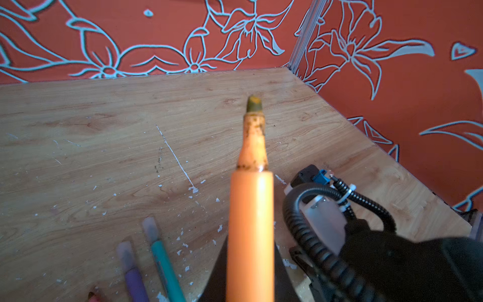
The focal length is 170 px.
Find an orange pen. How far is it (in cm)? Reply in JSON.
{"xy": [250, 222], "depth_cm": 5.0}
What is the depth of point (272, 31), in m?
0.63
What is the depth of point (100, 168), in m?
0.29
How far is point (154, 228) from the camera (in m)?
0.24
